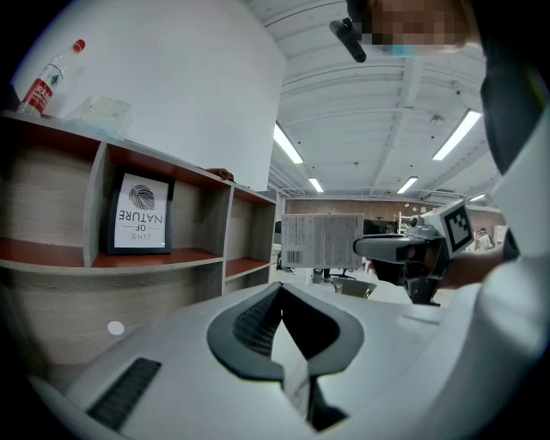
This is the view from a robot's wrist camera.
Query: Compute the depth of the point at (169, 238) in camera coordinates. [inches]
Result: About 11.2 in.
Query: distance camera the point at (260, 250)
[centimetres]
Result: About 59.6 cm.
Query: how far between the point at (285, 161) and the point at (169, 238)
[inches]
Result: About 137.0 in.
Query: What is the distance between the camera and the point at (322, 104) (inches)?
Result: About 58.1 in.
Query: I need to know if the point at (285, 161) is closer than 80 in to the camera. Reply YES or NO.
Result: NO.
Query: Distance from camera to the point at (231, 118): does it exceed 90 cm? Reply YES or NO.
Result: NO.
